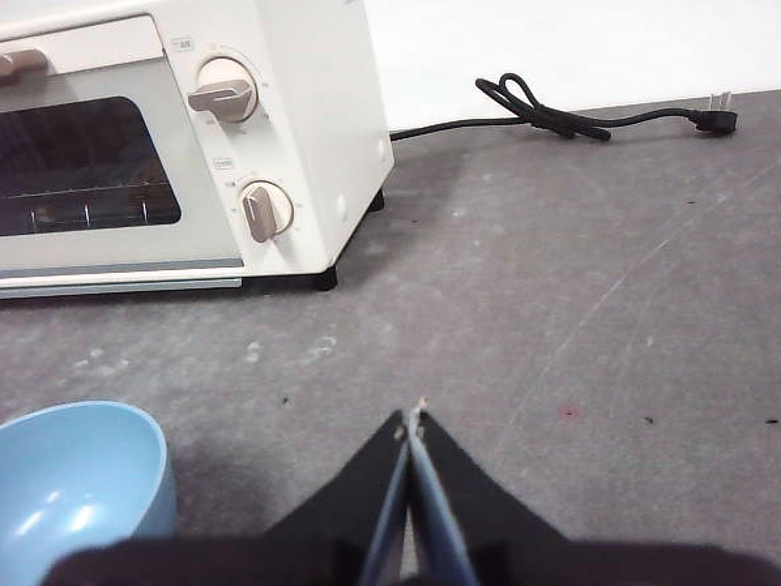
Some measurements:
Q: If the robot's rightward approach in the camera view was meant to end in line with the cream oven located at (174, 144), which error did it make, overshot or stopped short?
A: overshot
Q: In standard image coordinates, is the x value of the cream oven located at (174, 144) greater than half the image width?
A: no
